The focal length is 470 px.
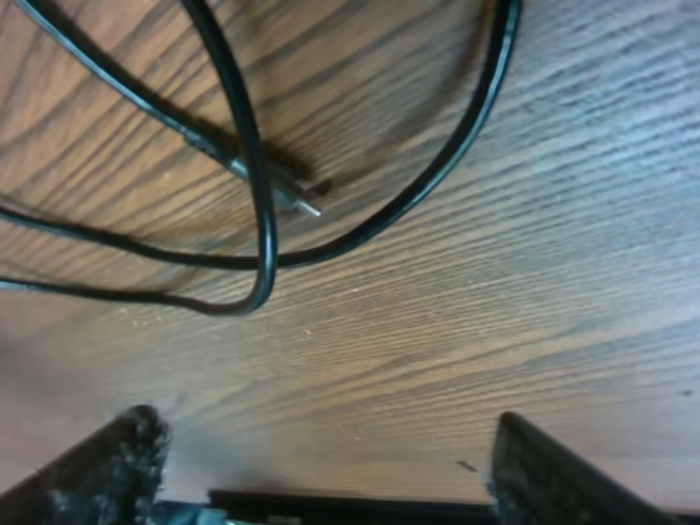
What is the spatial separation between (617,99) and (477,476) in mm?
269

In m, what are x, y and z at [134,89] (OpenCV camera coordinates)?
(-0.059, -0.047, 0.126)

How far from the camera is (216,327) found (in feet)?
0.739

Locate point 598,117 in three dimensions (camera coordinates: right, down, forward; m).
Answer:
(0.056, -0.032, 0.107)

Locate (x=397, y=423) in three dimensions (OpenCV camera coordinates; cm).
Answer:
(2.6, 9.1, 26.7)

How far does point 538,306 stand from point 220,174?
113 millimetres

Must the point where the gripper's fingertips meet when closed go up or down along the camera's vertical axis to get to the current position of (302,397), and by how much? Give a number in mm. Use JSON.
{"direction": "down", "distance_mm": 42}

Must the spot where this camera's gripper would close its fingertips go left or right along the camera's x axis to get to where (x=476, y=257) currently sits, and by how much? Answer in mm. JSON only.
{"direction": "right", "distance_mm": 43}

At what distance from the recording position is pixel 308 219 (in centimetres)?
15.2

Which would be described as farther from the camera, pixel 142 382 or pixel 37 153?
pixel 142 382

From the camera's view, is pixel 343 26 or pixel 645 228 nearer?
pixel 343 26

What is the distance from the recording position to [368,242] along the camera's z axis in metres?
0.155

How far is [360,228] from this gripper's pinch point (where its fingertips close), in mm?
65

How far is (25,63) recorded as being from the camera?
12.8 cm

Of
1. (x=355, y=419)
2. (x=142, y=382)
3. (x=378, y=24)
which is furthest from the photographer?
(x=142, y=382)

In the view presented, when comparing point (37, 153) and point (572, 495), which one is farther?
point (37, 153)

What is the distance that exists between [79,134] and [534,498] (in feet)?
0.509

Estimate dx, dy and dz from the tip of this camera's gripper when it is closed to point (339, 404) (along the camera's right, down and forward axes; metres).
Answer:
(-0.003, 0.045, 0.171)

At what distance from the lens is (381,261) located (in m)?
0.161

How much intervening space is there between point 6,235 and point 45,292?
4.0 centimetres

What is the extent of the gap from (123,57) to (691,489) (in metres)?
0.318

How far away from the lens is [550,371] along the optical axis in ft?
0.627

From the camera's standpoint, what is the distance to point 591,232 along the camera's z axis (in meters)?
0.133

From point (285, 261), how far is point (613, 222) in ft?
0.324

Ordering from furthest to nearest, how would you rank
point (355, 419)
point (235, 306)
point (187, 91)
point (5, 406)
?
point (5, 406) > point (355, 419) > point (235, 306) > point (187, 91)

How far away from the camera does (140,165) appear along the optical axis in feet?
0.492

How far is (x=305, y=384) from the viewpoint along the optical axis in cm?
25.4
